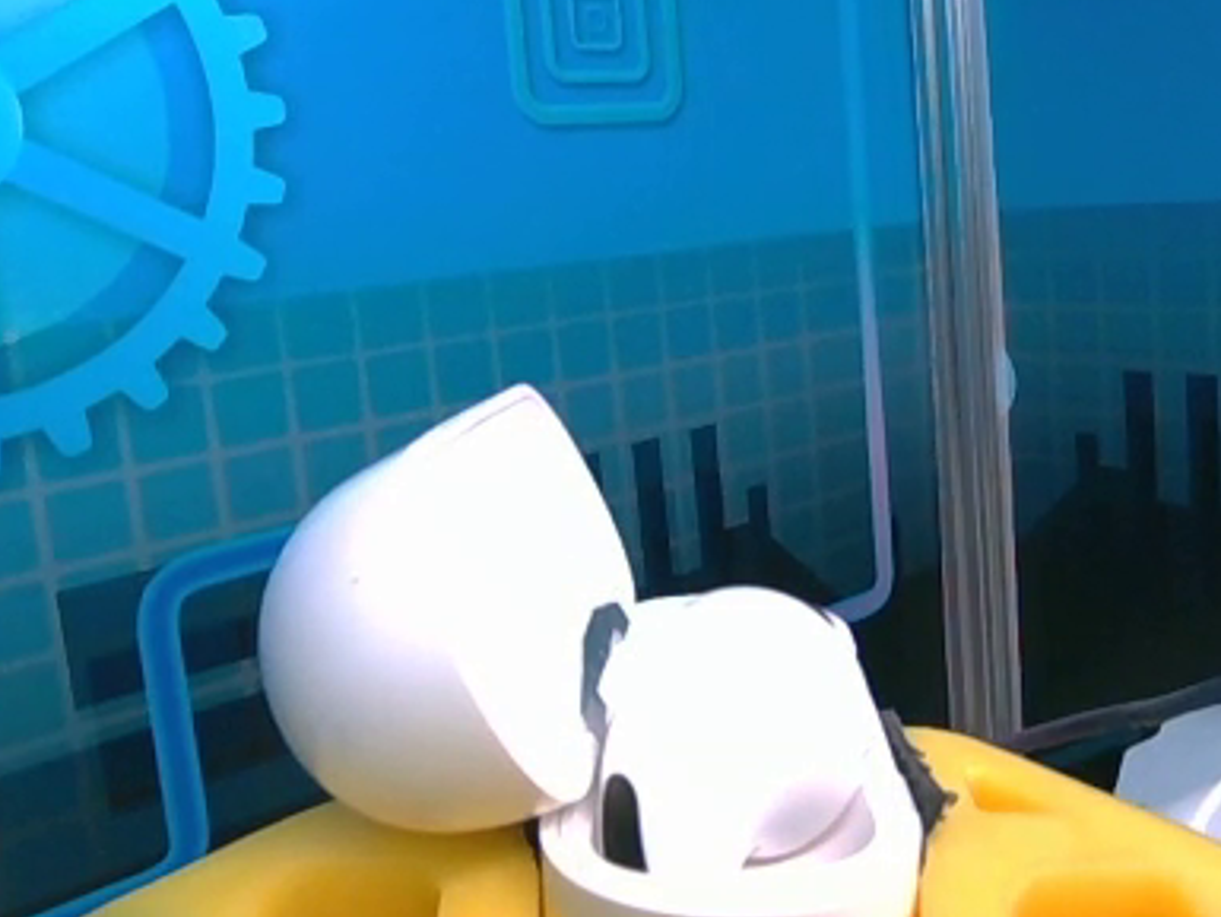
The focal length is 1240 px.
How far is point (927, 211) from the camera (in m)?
0.86
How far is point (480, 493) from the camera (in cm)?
7.7
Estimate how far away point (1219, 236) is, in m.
0.73
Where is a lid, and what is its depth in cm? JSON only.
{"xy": [442, 585], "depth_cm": 6.5}
